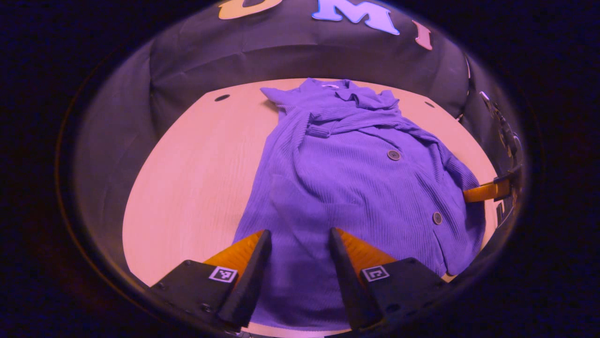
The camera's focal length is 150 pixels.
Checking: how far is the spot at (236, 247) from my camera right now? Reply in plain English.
It's roughly 0.102 m from the lens.
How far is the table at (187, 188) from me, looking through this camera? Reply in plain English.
That's 0.194 m.
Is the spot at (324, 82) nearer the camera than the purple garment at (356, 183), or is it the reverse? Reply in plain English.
The purple garment at (356, 183) is closer to the camera.
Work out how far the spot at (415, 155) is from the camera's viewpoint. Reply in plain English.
About 0.210 m from the camera.
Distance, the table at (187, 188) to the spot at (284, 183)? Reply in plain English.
Around 0.167 m, point to point.
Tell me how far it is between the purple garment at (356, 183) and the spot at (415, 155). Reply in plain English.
Just about 0.147 m.
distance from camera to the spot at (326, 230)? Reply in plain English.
Close to 0.147 m.
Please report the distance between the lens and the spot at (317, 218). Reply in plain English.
Approximately 0.153 m.
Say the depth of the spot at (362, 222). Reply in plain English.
About 0.152 m from the camera.
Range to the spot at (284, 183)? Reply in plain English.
Around 0.173 m.
